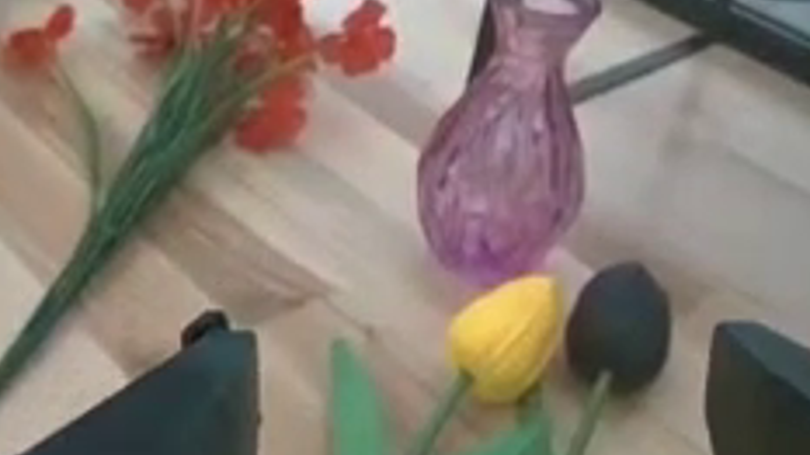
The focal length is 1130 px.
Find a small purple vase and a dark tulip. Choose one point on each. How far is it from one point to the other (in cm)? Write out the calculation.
Small purple vase: at (502, 154), depth ≈ 39.4 cm
Dark tulip: at (620, 321), depth ≈ 37.4 cm
Offset in the image plane ≈ 6.7 cm
Depth offset = 39.4 − 37.4 = 2.0 cm
Total distance = √(offset in the image plane² + depth offset²) = √(6.7² + 2.0²) = 7.0 cm
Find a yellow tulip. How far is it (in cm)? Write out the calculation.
Location: (502, 338)
Edge pixels: (460, 374), (561, 306)
Apparent size = √((561 − 460)² + (374 − 306)²) = 122 px
True size ≈ 4.1 cm
Depth = focal length × true size / apparent size = 1130 × 4.1 / 122 = 38.0 cm
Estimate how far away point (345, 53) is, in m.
0.508
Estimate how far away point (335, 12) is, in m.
0.587
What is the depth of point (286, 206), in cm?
44.3
